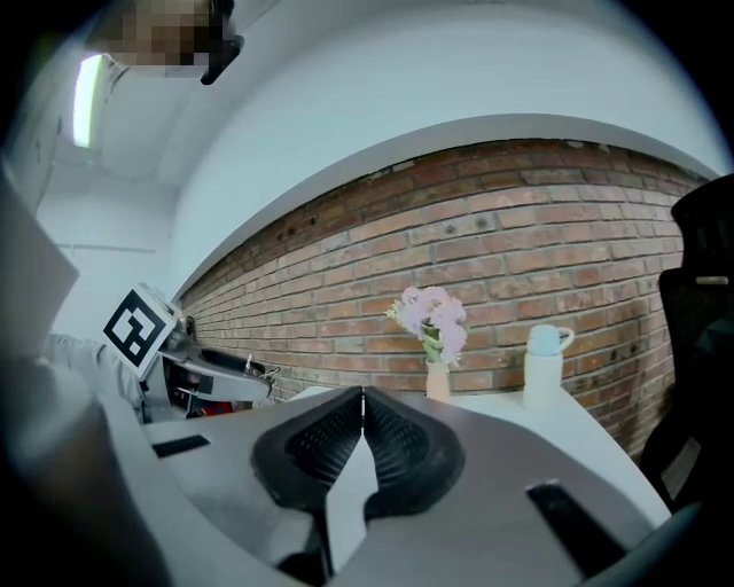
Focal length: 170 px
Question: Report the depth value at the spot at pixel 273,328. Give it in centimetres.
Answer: 70.6 centimetres or so.

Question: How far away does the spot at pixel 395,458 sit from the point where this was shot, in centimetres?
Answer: Maybe 6.9 centimetres.

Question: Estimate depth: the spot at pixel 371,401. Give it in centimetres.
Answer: 9.2 centimetres.

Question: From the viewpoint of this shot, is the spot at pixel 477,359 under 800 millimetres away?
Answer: Yep

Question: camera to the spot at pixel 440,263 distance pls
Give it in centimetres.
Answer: Looks like 42.8 centimetres.

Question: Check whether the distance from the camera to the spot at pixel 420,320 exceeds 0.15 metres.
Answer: Yep

